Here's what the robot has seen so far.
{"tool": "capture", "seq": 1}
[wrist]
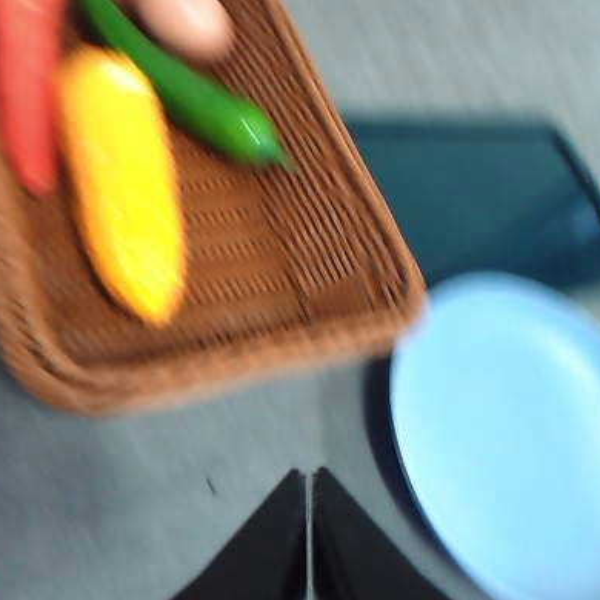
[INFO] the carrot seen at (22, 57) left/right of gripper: left
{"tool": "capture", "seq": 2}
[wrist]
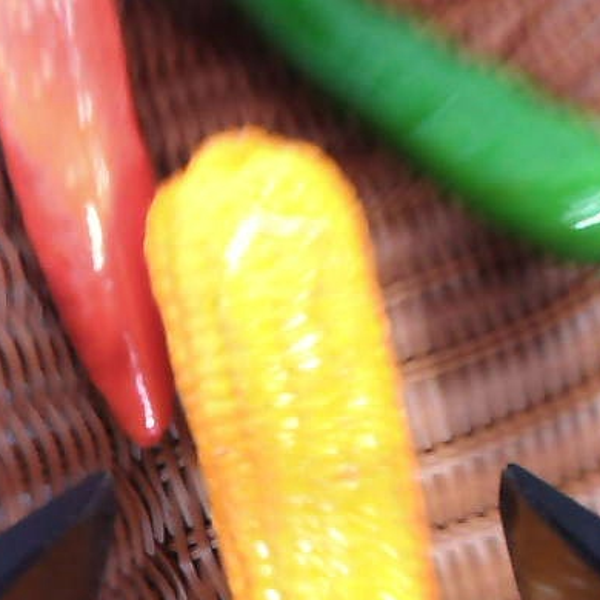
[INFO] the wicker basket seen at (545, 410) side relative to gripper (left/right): right
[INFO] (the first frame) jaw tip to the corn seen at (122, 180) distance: 225 mm
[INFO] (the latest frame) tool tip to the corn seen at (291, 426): 17 mm
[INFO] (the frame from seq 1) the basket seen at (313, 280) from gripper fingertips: 258 mm
